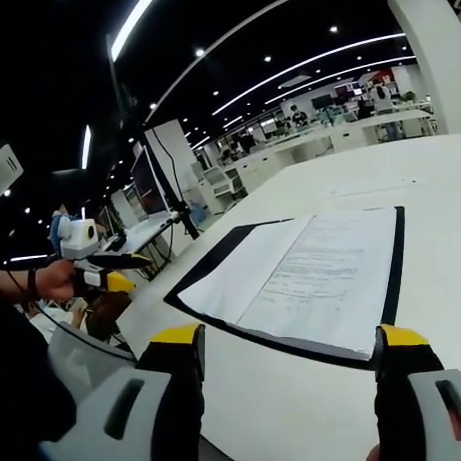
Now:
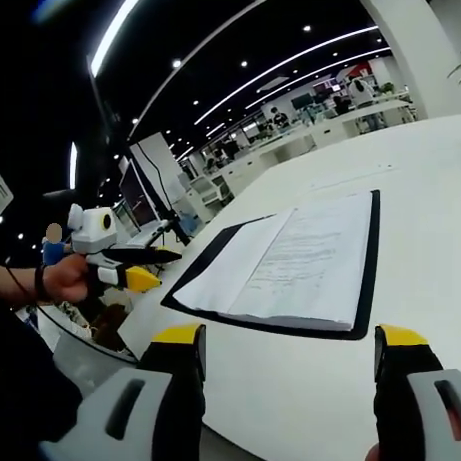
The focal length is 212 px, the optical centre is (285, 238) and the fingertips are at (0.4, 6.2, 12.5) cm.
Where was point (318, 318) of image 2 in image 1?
[337, 346]
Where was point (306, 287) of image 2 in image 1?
[324, 308]
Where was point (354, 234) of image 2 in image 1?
[377, 254]
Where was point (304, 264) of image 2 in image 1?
[322, 281]
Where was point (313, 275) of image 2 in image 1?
[333, 296]
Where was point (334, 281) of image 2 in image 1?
[355, 305]
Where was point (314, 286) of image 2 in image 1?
[334, 309]
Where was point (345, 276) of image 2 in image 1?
[367, 301]
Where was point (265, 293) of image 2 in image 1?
[279, 308]
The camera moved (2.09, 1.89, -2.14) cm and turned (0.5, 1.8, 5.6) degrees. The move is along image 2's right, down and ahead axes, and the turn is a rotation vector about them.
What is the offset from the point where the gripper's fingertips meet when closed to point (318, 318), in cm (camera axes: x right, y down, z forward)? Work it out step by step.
Same point in image 1: (337, 346)
Lens distortion: too large to triangulate
Depth by eye ~ 20.7 cm
Right of the camera ~ 3.4 cm
Down from the camera ~ 8.4 cm
From the fingertips = (right, down, depth) - fingertips = (3.4, 8.4, 20.7) - (0.4, 6.2, 12.5) = (3.0, 2.2, 8.2) cm
Between the fingers? no
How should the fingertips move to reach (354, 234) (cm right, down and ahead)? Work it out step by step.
Same point in image 1: (377, 254)
Lens distortion: too large to triangulate
Depth by eye ~ 30.9 cm
Right of the camera ~ 10.4 cm
Down from the camera ~ -0.5 cm
From the fingertips = (right, down, depth) - fingertips = (10.4, -0.5, 30.9) - (0.4, 6.2, 12.5) = (10.0, -6.7, 18.4) cm
Between the fingers? no
